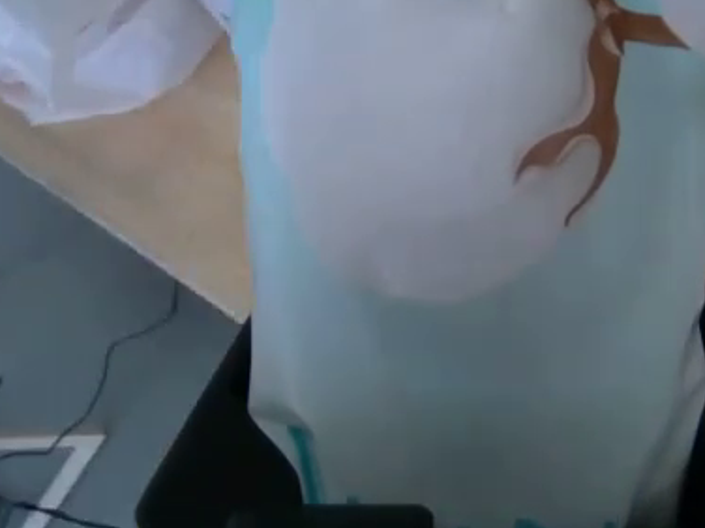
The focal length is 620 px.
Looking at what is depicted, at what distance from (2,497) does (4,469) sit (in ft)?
0.205

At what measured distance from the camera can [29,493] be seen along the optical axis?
1493 mm

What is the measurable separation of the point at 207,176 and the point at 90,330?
140.0 centimetres

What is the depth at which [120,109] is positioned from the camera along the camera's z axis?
0.362 m

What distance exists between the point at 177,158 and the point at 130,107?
0.047 meters

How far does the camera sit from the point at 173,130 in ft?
1.163

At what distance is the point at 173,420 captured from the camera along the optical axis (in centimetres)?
139.6

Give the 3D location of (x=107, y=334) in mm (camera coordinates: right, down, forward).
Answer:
(-582, 168, 1573)

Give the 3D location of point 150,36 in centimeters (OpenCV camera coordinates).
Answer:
(-10.6, -12.3, 33.8)

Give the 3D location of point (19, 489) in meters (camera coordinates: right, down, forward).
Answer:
(-0.743, 0.511, 1.507)

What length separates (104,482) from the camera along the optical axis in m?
1.431

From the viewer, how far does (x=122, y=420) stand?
1.469 m

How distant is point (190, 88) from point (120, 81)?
0.117 ft

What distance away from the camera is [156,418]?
4.694ft

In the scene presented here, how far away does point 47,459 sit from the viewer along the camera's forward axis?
150.8cm

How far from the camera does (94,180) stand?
0.370 m
